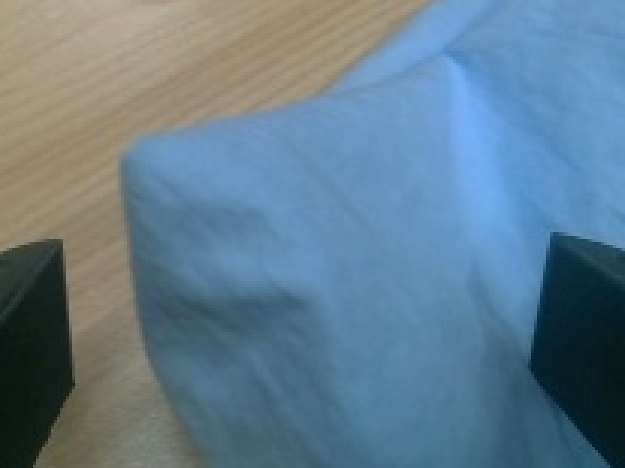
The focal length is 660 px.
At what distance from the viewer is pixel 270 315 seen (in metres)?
0.095

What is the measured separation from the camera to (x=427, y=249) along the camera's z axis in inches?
4.21

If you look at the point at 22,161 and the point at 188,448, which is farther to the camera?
the point at 22,161

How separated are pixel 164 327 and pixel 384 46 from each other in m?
0.085

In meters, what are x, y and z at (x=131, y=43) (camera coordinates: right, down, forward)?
(-0.041, -0.043, 0.144)

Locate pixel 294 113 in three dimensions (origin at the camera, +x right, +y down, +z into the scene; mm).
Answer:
(-4, -22, 120)

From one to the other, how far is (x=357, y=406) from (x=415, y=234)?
3.1cm

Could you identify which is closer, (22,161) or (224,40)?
(22,161)

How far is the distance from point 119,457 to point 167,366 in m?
0.016

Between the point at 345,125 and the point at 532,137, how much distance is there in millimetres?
36

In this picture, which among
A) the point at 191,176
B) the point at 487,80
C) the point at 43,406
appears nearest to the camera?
the point at 43,406

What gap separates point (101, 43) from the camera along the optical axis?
143 mm

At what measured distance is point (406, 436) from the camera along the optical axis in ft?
0.296

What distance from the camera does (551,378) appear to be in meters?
0.096

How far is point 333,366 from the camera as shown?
0.303 ft

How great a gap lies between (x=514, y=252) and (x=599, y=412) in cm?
3.1

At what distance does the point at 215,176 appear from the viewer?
10.6cm

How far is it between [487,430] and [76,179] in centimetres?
8.6

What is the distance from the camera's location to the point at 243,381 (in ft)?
0.301

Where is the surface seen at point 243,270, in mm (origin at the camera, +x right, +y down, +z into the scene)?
(-11, 5, 97)

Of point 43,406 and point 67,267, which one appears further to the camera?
point 67,267

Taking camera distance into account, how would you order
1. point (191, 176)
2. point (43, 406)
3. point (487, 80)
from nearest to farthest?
point (43, 406) → point (191, 176) → point (487, 80)

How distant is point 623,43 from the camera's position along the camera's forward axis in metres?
0.146
